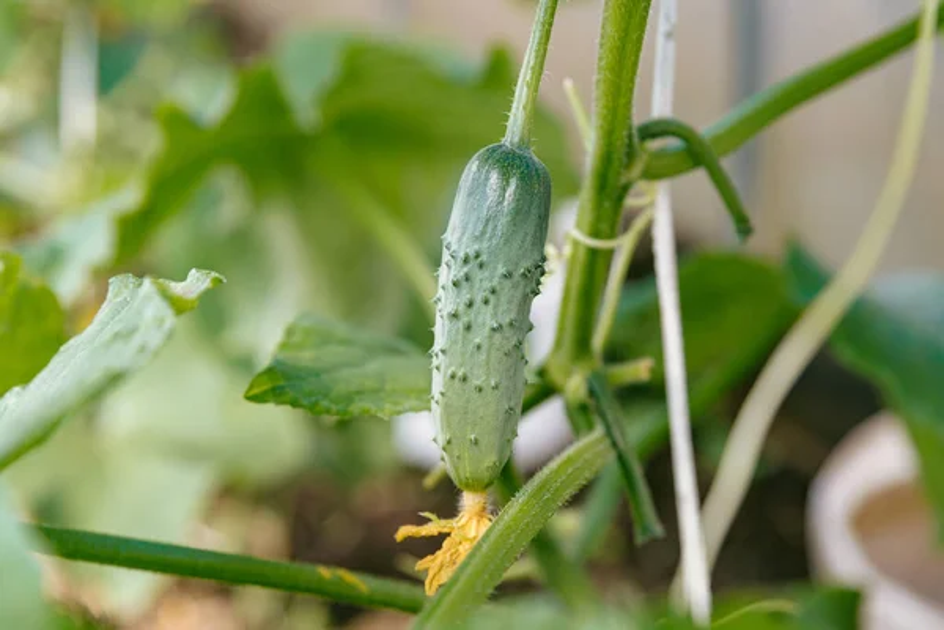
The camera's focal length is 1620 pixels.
Query: By how much does the camera's distance to pixel (803,289) exceed its distance to the plant stem at (230,569)? No need to be exact. Don't use digits.
Result: Twenty centimetres
Query: By how much does the camera's distance to pixel (938,383) exceed its distance to the cucumber at (486,311)? No need to be exact. Don't use digits.
Result: Twenty-three centimetres
Query: By how much does the camera's distance to the cucumber leaf at (343,372) exceed its distance to pixel (483,178)? No need to be exact. Don't use digits.
Result: Six centimetres
Query: By how much does the camera's distance to pixel (175,129) exceed its distance to the yellow flower at (455,541)? No need to be exact. Don't use digits.
Result: Twenty-six centimetres
Query: I'd like to know the distance between the cucumber at (486,311) and the yellow flower at (455,541). No need to be exact. Don't use digits.
Result: Six centimetres
